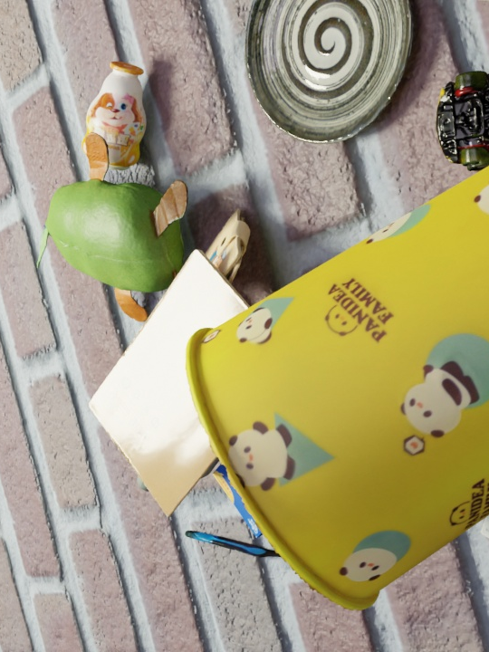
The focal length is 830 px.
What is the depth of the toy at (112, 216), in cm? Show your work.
Edge pixels: (54, 193), (183, 265)
Actual size ≈ 15.7 cm
Size in pixels = √((183 - 54)² + (265 - 193)²) = 148 px
Distance from the camera = focal length · actual size / size in pixels = 830 · 15.7 / 148 = 88.0 cm
